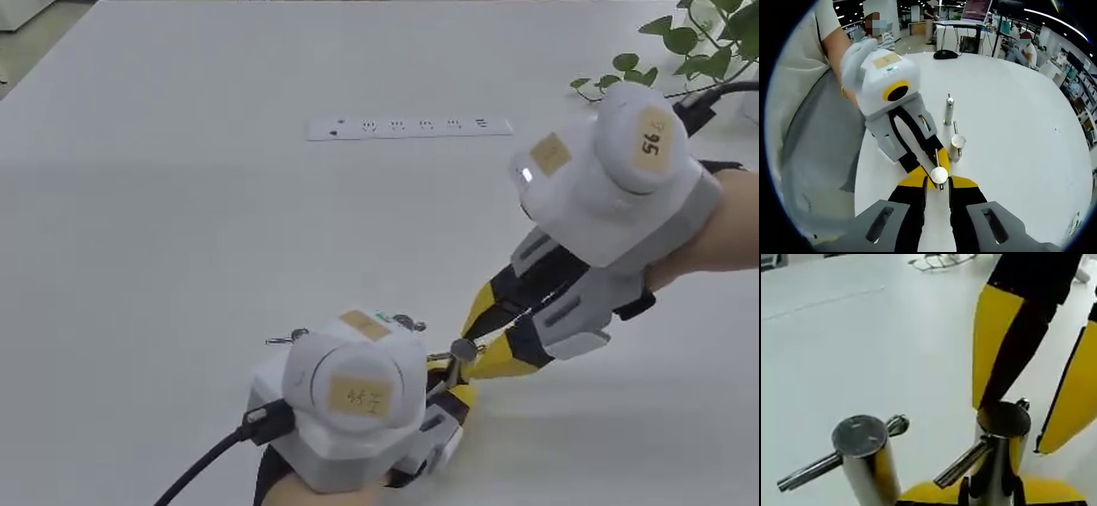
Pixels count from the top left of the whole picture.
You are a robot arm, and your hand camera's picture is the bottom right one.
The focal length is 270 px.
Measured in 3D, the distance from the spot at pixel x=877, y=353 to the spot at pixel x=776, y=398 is 11.0cm.
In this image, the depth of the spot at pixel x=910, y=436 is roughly 17.3cm.
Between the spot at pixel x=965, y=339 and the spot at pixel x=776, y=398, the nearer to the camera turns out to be the spot at pixel x=776, y=398.
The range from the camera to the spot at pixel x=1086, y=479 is 13.3cm.
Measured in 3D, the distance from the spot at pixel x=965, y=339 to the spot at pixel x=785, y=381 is 19.3cm.
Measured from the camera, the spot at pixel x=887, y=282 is 52.2cm away.
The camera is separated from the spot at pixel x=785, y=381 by 22.5cm.
